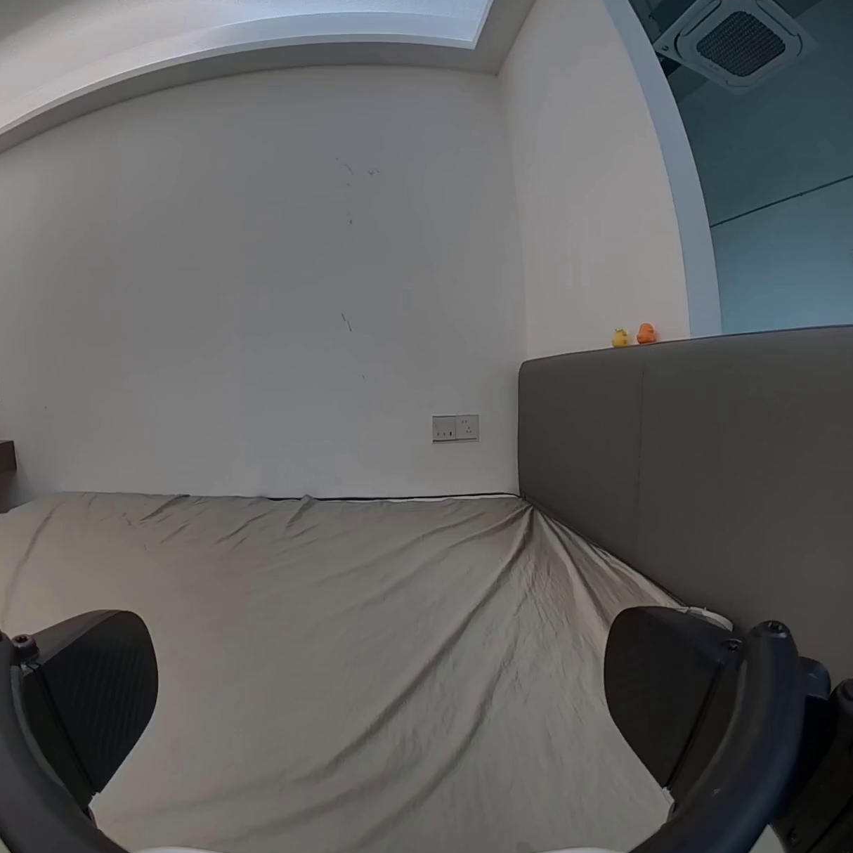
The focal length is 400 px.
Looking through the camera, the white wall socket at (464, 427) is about 58 inches away.
